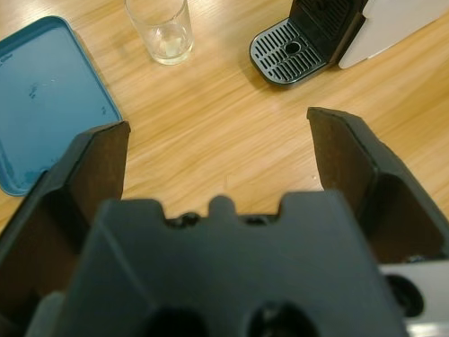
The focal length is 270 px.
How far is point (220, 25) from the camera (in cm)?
38.7
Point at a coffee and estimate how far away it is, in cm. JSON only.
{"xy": [168, 49], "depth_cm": 34.9}
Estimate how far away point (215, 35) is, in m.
0.383
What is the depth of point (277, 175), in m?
0.319
